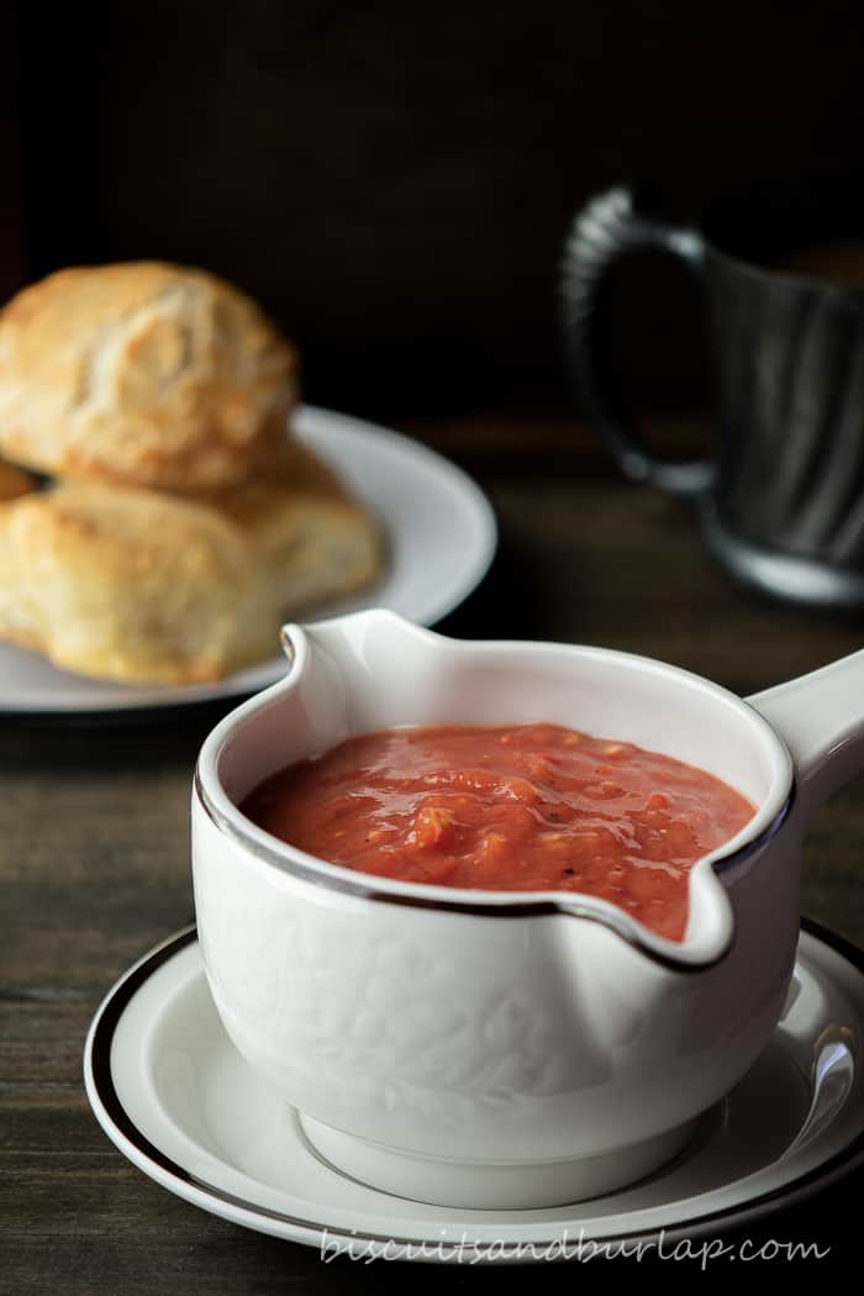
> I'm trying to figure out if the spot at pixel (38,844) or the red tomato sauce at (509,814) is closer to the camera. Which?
red tomato sauce at (509,814)
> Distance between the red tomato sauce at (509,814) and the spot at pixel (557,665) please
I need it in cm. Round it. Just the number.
5
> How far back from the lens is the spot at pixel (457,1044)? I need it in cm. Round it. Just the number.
45
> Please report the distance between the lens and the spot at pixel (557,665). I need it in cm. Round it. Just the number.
52
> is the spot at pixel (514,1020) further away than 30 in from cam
No
